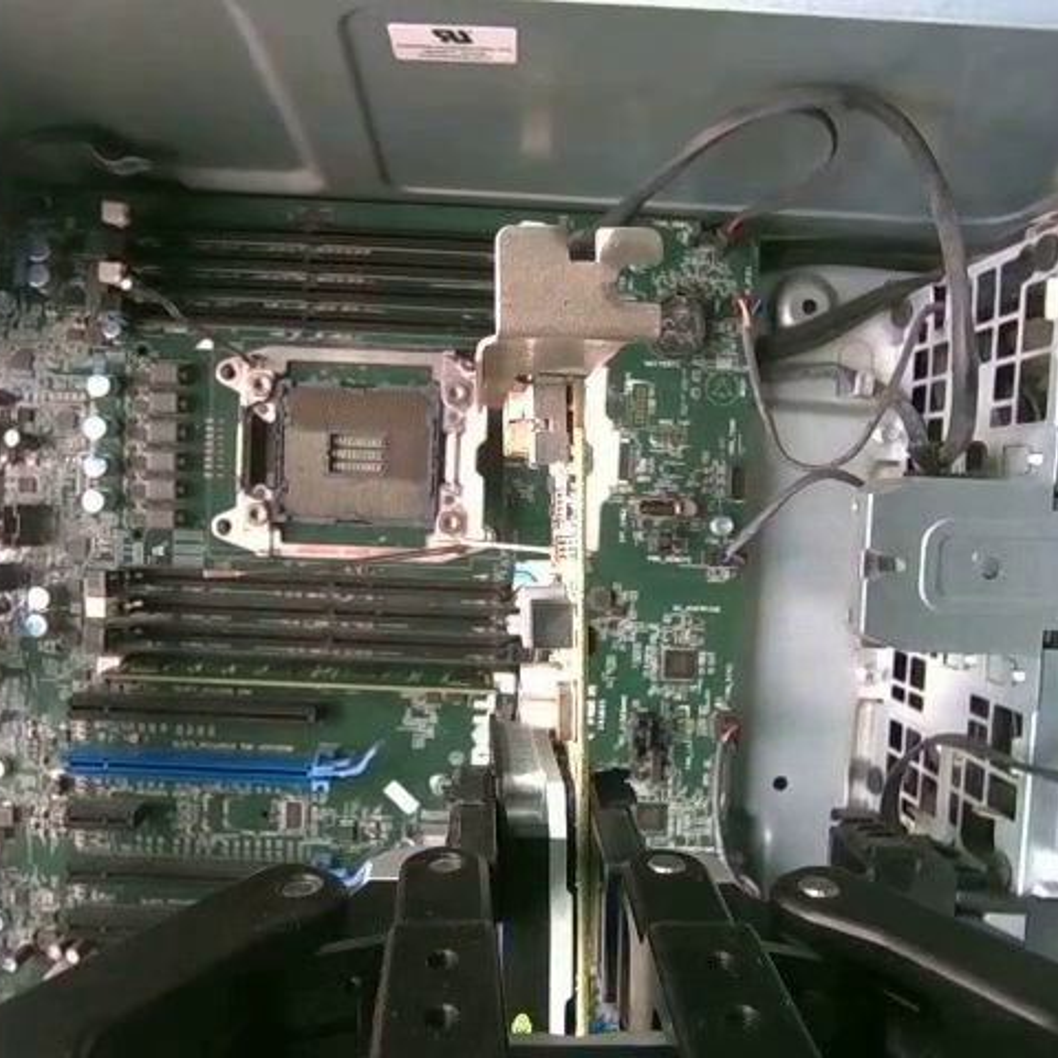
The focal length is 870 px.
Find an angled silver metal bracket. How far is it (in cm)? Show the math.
Position in the image: (973, 563)
Opposite edges: (1007, 481), (1007, 653)
Size in the image = 653 - 481 = 172 px
Real size ≈ 4.9 cm
Depth = focal length · real size / size in the image = 870 · 4.9 / 172 = 24.8 cm
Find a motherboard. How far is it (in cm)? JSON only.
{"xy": [272, 563], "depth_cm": 31.6}
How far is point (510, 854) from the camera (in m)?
0.131
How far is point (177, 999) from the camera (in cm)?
8.1
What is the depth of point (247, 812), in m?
0.322
